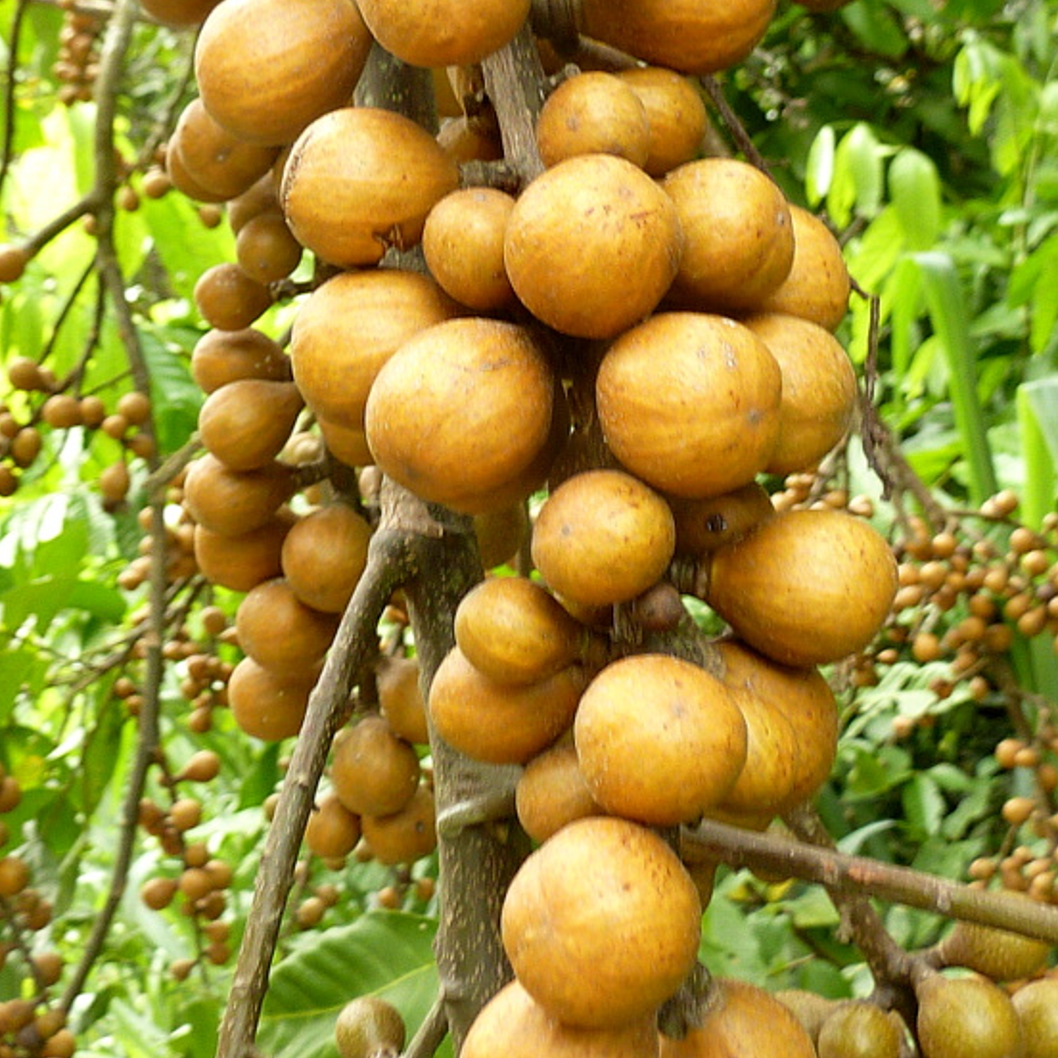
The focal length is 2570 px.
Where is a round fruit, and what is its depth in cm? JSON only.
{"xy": [602, 924], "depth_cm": 34.1}
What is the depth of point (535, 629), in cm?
37.7
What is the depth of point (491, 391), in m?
0.368
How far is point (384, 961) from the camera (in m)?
0.776
